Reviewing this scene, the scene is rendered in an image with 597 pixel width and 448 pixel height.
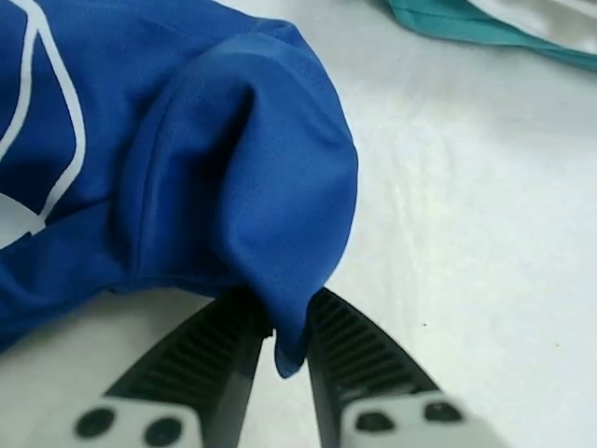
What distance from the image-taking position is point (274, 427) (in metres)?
0.152

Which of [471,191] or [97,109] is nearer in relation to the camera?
[97,109]

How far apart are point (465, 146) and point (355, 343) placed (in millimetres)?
109

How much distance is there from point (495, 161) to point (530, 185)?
1.7 cm

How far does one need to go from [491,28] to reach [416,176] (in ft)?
0.205

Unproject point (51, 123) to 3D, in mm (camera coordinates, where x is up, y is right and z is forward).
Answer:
(28, -72, 126)

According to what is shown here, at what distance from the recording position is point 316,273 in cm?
12.3

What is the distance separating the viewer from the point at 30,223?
5.74 inches

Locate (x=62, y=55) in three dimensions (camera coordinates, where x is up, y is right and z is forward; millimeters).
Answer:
(48, -69, 127)

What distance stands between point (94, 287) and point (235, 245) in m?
0.050

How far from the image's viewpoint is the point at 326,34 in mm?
174

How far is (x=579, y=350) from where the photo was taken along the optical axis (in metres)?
0.169

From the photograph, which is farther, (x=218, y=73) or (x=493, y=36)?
(x=493, y=36)

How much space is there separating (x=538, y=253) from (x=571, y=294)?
0.021 m

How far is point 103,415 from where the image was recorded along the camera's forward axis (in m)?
0.072

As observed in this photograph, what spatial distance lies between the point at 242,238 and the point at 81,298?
57 mm

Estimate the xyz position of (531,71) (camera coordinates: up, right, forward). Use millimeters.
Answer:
(63, 102, 182)

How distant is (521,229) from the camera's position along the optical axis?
172mm

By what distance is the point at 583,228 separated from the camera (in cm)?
17.5

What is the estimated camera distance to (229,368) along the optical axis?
91 millimetres

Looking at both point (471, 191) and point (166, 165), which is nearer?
point (166, 165)
